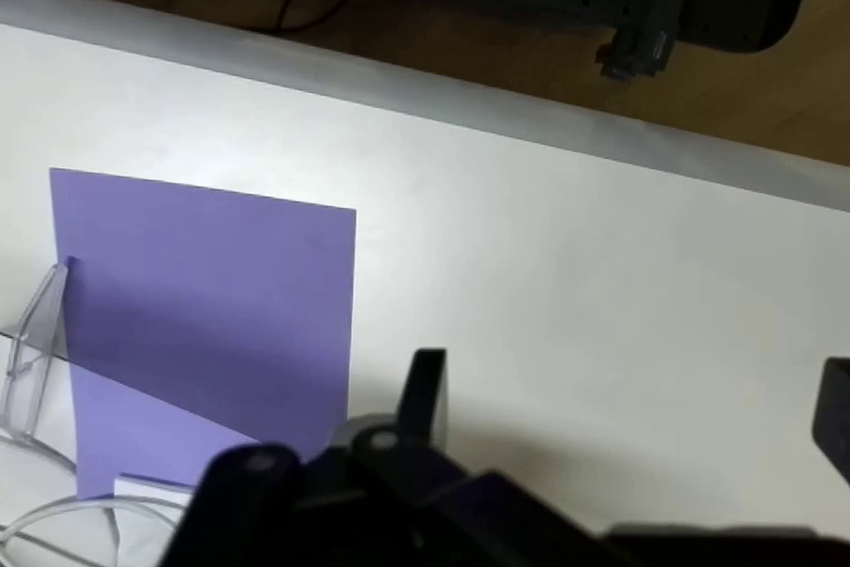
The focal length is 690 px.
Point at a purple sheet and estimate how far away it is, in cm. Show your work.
Location: (207, 316)
Opposite edges: (65, 333), (351, 311)
Span in pixels = sqrt((351 - 65)^2 + (333 - 311)^2) = 287 px
True span ≈ 26.5 cm
Depth = focal length * true span / span in pixels = 690 * 26.5 / 287 = 63.7 cm
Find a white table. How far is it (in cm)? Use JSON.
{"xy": [634, 289], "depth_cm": 60.0}
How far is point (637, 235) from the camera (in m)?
0.584
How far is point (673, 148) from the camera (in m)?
0.565
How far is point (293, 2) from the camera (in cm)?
136.6
